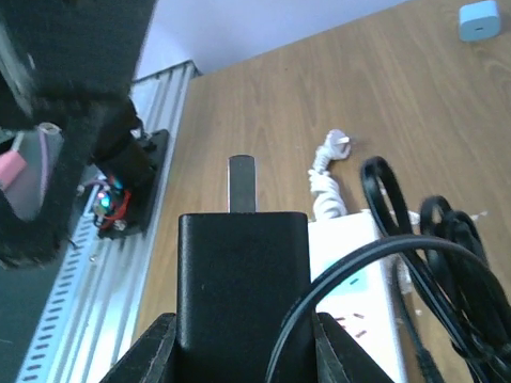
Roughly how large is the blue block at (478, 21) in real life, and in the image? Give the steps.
Actual size ≈ 4.5 cm
Opposite edges: (475, 3), (482, 39)
Size in the image = √((482 − 475)² + (39 − 3)²) = 37 px
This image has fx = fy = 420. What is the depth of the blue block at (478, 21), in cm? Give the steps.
Depth = focal length × actual size ÷ size in the image = 420 × 4.5 ÷ 37 = 51.1 cm
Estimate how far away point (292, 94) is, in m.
0.58
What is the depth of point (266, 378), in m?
0.07
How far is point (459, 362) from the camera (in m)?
0.28
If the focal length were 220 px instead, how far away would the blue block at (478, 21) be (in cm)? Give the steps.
Depth = focal length × actual size ÷ size in the image = 220 × 4.5 ÷ 37 = 26.8 cm
